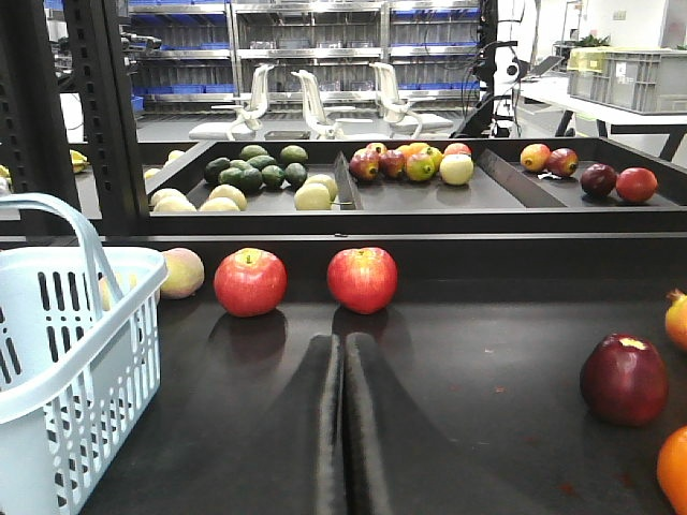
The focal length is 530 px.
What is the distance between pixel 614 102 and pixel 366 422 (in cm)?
246.4

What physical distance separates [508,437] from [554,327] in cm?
23.8

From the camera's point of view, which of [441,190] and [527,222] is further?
[441,190]

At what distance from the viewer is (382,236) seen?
32.58 inches

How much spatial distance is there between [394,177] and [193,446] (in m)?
1.047

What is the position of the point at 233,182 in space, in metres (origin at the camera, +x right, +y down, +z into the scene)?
(-0.258, -0.145, 1.303)

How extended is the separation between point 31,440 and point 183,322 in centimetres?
36.7

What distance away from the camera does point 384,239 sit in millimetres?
817

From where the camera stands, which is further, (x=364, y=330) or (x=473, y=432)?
(x=364, y=330)

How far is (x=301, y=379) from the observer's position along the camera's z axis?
0.094 metres

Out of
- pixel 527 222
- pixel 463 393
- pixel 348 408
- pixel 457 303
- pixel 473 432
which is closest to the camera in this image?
pixel 348 408

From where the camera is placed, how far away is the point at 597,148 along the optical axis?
1.546m

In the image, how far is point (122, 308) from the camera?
1.465 ft

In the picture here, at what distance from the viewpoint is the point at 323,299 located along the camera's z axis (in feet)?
2.572

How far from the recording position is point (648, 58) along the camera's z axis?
194.2 centimetres

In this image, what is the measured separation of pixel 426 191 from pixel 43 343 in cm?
93.0

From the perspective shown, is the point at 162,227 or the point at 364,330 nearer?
the point at 364,330

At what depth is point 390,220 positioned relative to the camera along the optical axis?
922mm

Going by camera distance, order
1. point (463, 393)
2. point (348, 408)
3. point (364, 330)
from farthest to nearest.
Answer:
point (364, 330), point (463, 393), point (348, 408)

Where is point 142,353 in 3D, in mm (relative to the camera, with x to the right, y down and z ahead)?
(-191, 108, 520)

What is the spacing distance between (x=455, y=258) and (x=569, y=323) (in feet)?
0.626

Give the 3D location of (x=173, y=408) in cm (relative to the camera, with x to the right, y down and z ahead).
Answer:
(-17.1, 17.2, 55.5)

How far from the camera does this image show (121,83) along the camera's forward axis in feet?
2.715
